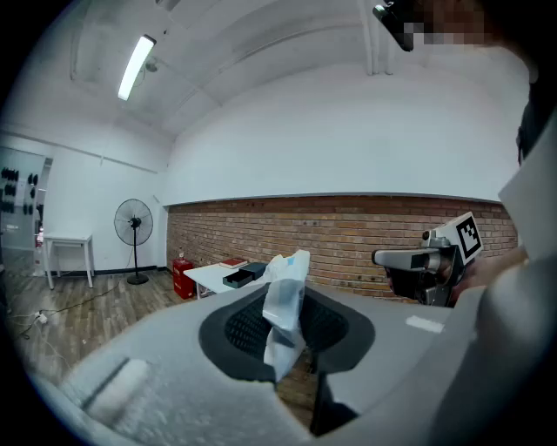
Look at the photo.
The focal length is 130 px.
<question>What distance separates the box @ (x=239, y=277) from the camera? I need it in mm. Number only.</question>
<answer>866</answer>
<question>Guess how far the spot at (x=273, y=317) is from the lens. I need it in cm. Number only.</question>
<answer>8.3</answer>
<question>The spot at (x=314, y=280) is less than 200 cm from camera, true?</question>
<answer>yes</answer>
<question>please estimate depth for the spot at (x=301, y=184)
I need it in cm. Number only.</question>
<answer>102.8</answer>
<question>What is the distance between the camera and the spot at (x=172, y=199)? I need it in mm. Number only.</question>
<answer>2039</answer>
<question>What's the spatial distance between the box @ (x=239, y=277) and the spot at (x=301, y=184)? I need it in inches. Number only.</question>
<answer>33.5</answer>
